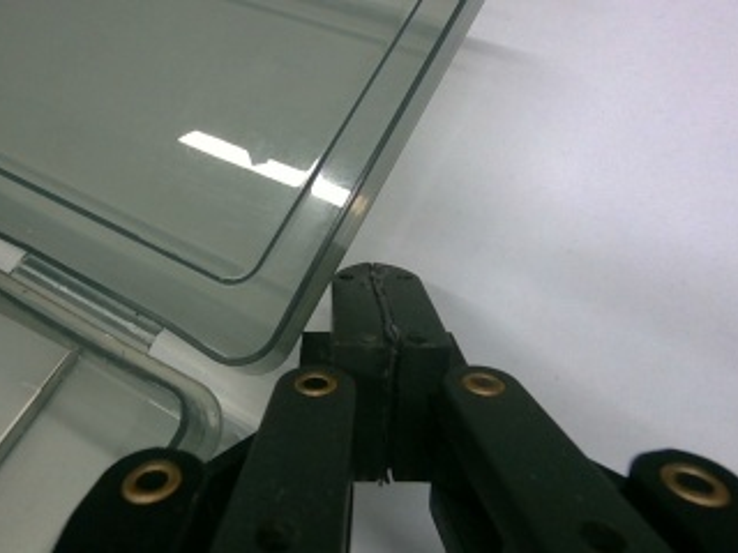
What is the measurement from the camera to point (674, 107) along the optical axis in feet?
0.471

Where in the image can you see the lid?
(190, 162)

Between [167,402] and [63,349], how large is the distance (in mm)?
37

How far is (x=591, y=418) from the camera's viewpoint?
109mm

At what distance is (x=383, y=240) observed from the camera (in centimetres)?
12.0

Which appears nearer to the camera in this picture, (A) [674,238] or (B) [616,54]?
(A) [674,238]

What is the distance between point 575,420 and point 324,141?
0.093 m

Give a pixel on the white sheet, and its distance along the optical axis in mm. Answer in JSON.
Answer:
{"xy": [651, 208], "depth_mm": 130}

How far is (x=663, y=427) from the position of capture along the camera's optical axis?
10.8 centimetres

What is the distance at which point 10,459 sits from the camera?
4.06 inches

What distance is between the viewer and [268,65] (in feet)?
0.500

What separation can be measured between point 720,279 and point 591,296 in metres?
0.030

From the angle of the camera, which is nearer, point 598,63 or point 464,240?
point 464,240

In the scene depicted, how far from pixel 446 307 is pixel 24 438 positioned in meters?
0.100

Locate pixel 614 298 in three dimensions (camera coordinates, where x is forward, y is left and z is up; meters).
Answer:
(0.120, -0.056, -0.005)

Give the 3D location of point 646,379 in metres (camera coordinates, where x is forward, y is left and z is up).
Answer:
(0.112, -0.059, -0.022)

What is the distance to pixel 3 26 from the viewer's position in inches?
6.42

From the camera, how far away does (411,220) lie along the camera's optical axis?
0.427ft
